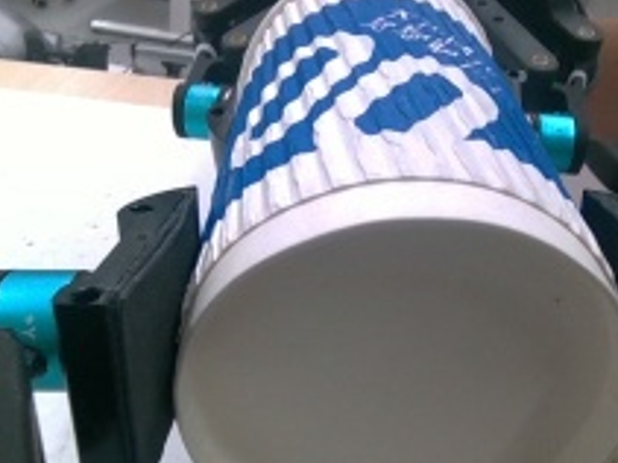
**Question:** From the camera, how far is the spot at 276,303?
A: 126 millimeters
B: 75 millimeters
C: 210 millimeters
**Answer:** B

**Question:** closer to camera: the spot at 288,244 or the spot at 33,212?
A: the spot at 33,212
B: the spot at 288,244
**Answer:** B

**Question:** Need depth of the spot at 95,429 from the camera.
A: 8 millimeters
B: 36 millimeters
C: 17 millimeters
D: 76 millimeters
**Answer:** D

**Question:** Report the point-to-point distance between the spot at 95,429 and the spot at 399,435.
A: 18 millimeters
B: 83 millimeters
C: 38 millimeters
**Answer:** C

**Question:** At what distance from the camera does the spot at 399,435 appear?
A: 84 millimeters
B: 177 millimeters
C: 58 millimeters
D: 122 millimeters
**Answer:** A

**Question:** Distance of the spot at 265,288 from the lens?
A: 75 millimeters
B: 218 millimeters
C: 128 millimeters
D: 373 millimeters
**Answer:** A

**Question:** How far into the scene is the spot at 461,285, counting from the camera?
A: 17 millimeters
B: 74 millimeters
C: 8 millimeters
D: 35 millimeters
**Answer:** B

